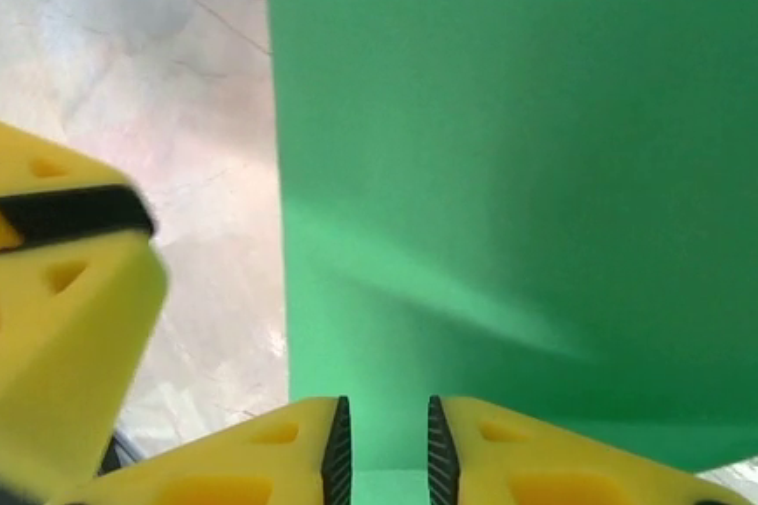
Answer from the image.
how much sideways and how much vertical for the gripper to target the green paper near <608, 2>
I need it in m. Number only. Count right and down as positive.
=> (0.025, -0.055)
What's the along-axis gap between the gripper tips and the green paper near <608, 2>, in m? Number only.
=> 0.012
